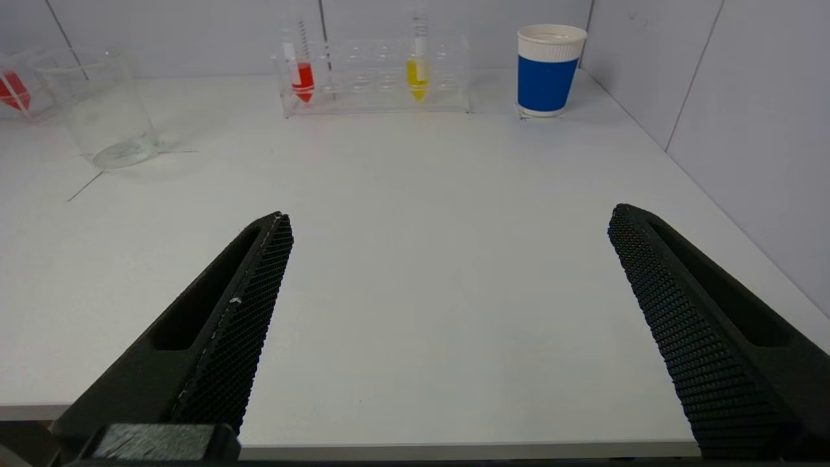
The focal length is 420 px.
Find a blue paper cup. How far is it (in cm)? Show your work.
Pixel: (552, 43)
Edges: (518, 70), (575, 71)
Apparent size = sqrt((575 - 518)^2 + (71 - 70)^2) = 57 px
True size ≈ 6.3 cm
Distance = focal length * true size / apparent size = 420 * 6.3 / 57 = 46.4 cm
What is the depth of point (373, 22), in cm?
63.0
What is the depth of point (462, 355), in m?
0.249
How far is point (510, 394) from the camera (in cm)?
22.8
